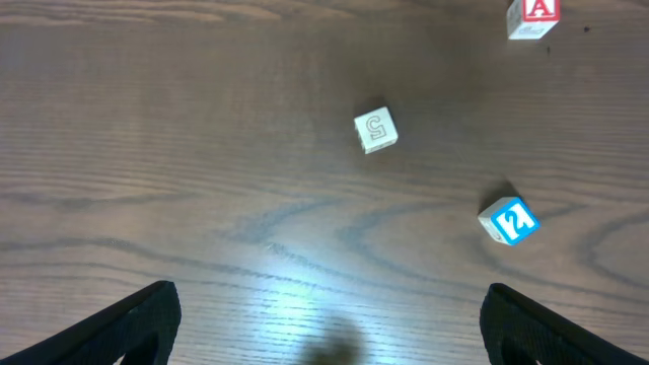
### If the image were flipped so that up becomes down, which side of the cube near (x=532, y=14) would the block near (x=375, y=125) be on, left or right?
Left.

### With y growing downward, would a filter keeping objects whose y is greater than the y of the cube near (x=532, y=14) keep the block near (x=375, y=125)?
Yes.

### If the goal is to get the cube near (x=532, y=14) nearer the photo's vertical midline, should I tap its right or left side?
Right.

